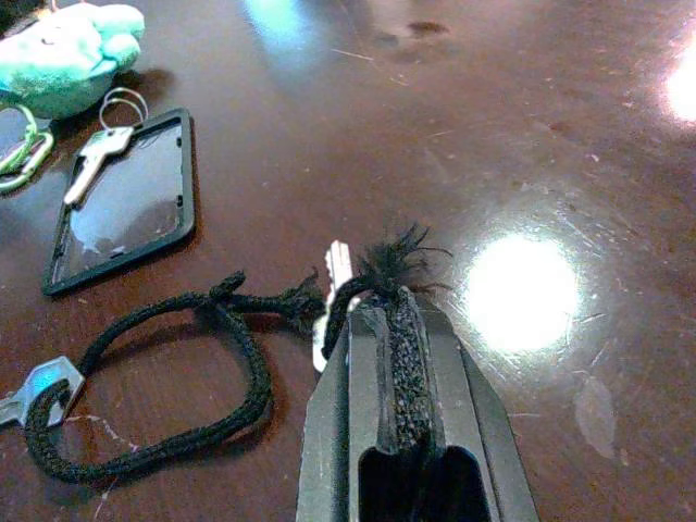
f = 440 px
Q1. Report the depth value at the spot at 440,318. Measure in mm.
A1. roughly 91 millimetres

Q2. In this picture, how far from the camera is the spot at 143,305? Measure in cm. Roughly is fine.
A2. roughly 16 centimetres

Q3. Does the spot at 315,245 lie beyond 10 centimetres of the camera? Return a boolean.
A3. true

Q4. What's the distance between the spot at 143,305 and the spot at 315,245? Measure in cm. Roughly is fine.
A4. roughly 7 centimetres

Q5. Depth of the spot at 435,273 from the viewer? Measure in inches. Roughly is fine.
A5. roughly 5 inches

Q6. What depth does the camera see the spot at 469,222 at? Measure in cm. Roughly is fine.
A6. roughly 15 centimetres

